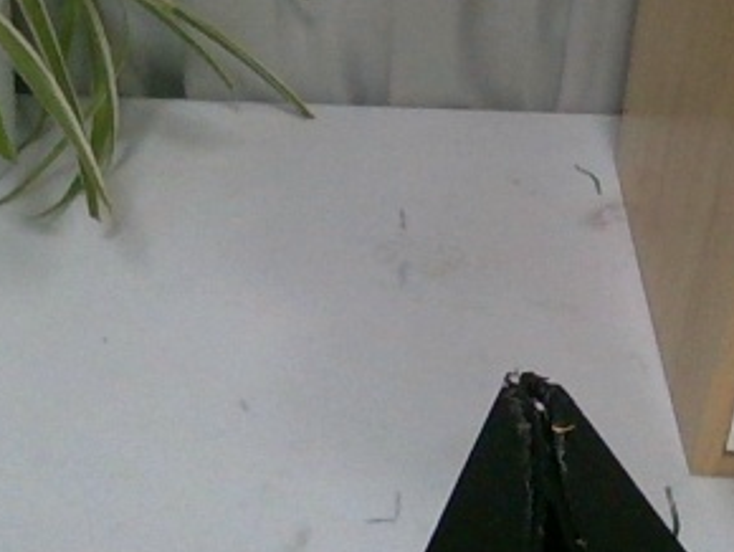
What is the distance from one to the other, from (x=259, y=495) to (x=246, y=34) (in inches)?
13.89

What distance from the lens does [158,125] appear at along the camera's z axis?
684 mm

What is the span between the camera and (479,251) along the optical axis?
56.8cm

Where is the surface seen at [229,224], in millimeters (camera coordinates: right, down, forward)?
(-79, -31, 588)

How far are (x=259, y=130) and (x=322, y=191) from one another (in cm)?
9.0

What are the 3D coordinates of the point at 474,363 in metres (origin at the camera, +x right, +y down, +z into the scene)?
(0.053, 0.042, 0.495)

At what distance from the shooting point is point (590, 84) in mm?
677

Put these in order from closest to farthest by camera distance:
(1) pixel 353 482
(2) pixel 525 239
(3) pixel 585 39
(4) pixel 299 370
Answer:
(1) pixel 353 482 < (4) pixel 299 370 < (2) pixel 525 239 < (3) pixel 585 39

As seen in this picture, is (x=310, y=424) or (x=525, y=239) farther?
(x=525, y=239)

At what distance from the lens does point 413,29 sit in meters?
0.664

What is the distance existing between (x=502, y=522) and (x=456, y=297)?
1.511 ft

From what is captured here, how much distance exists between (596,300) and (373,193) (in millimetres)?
155

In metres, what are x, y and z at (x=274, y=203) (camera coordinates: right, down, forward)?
(-0.054, -0.044, 0.606)

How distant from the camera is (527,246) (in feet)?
1.877

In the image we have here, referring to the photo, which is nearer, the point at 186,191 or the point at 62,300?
the point at 62,300

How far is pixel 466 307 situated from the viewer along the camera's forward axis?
1.738ft

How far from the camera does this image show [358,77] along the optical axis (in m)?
0.695

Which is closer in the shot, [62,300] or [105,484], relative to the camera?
[105,484]

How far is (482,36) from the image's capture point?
26.10 inches

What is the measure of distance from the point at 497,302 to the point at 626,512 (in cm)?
45.6

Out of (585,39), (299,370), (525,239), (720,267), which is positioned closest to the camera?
(720,267)

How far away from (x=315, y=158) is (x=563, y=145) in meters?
0.165

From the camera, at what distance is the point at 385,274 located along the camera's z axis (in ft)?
1.815
